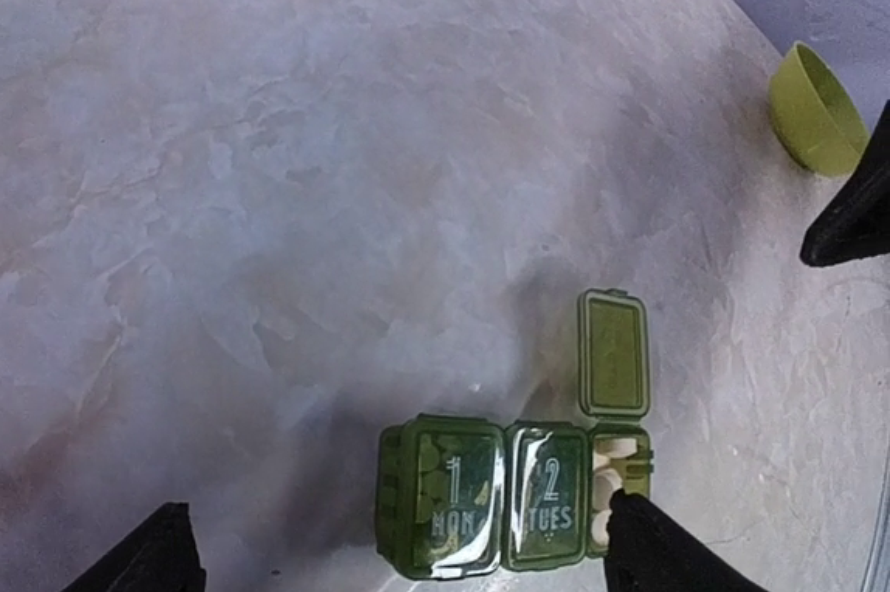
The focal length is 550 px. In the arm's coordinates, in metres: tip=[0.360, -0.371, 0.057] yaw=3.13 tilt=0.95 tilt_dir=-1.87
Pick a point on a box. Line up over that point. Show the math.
Box: pixel (442, 496)
Spot straight below the gripper: (336, 522)
Offset right in the picture ≈ 0.019 m
Offset up in the picture ≈ 0.007 m
Picture right, in the arm's axes = (cos(yaw), sin(yaw)) = (cos(3.13), sin(3.13)) = (-1.000, 0.012)
Picture up, in the arm's axes = (-sin(yaw), cos(yaw)) = (-0.012, -1.000)
Move = offset right × picture right + offset up × picture up = 0.019 × (-1.000, 0.012) + 0.007 × (-0.012, -1.000) = (-0.019, -0.007) m
Target = tip + move = (0.360, -0.371) + (-0.019, -0.007) = (0.341, -0.378) m
Distance to move = √((-0.019)² + (-0.007)²) = 0.02025 m
Lined up before moving (within 0.02 m)? 0.02025 ≥ 0.02, so no
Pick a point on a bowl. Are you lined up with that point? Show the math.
Bowl: pixel (813, 113)
Spot straight below the gripper: (336, 522)
Offset right in the picture ≈ 0.310 m
Offset up in the picture ≈ 0.217 m
Picture right, in the arm's axes = (cos(yaw), sin(yaw)) = (cos(3.13), sin(3.13)) = (-1.000, 0.012)
Picture up, in the arm's axes = (-sin(yaw), cos(yaw)) = (-0.012, -1.000)
Move = offset right × picture right + offset up × picture up = 0.310 × (-1.000, 0.012) + 0.217 × (-0.012, -1.000) = (-0.313, -0.213) m
Target = tip + move = (0.360, -0.371) + (-0.313, -0.213) = (0.047, -0.584) m
Distance to move = √((-0.313)² + (-0.213)²) = 0.379 m
Lined up (within 0.02 m)? 0.379 ≥ 0.02, so no
